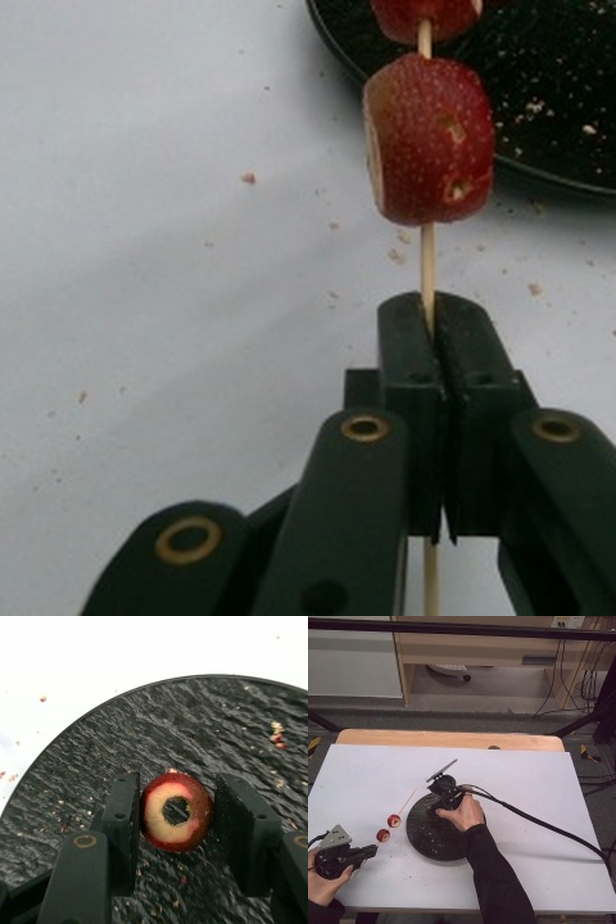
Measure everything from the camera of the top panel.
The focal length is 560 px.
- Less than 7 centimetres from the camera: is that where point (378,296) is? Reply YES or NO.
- NO.
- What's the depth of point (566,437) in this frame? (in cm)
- 6.6 centimetres.
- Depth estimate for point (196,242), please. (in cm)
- 16.7 centimetres.
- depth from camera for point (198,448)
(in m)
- 0.134 metres.
